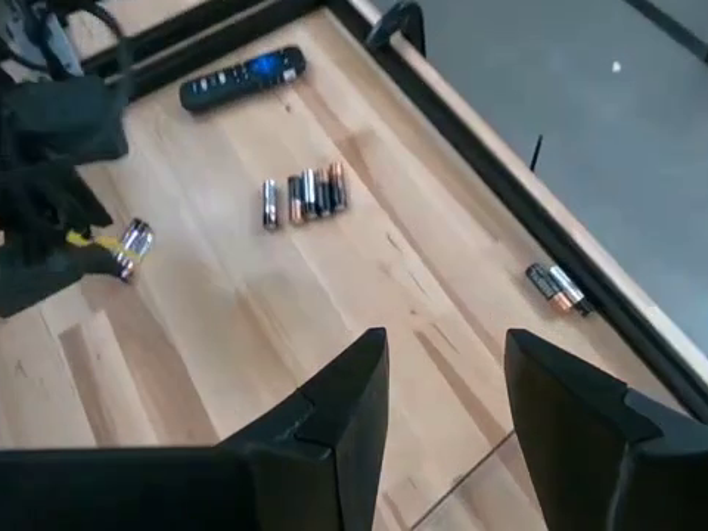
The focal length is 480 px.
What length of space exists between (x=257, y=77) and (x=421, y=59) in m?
0.179

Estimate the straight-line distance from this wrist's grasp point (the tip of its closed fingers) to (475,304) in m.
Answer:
0.314

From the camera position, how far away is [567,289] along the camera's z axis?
386mm

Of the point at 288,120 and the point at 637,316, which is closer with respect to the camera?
the point at 637,316

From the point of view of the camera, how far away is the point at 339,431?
6.3 cm

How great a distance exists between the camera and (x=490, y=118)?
1.517m

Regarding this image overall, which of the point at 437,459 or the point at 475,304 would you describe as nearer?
the point at 437,459

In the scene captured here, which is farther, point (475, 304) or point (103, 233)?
point (103, 233)

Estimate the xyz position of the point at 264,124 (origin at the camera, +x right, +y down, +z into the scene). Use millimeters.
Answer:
(-94, -151, 528)

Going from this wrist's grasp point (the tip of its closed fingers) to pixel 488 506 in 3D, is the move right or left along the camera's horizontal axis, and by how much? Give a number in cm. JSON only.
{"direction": "right", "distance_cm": 7.7}

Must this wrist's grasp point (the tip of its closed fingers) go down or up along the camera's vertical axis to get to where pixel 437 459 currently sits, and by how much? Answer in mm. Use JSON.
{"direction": "down", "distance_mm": 132}

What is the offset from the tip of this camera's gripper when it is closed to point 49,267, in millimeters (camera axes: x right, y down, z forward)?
(-193, -17, 183)

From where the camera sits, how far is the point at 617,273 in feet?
1.272

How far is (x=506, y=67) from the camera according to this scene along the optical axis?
5.241 feet

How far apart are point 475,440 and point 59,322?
0.385 meters

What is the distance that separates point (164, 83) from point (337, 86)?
0.200 metres

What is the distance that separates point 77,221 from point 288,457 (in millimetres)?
334

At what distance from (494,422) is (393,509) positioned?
0.333 ft

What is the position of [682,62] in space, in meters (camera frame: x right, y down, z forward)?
(1.111, -0.689, 1.500)

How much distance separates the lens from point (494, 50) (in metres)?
1.635

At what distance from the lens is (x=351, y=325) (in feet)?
1.382

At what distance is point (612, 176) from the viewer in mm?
1374

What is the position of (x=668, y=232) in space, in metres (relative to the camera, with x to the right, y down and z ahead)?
(0.901, -0.095, 1.277)

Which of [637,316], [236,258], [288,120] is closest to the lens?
[637,316]

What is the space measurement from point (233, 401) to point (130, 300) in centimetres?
14.4

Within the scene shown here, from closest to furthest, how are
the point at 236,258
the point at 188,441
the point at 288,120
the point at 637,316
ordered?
the point at 637,316
the point at 188,441
the point at 236,258
the point at 288,120

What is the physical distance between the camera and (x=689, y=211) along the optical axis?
1290mm
